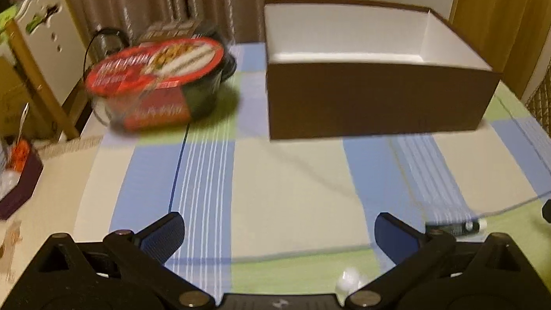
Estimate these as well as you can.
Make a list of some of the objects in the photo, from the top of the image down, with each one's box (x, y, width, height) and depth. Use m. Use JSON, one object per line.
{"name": "brown cardboard box", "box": [264, 0, 236, 140], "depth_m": 0.314}
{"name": "red plastic food container", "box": [86, 38, 138, 93], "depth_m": 0.336}
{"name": "black marker", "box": [425, 218, 62, 19], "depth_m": 0.273}
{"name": "small white ball", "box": [336, 267, 26, 28], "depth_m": 0.234}

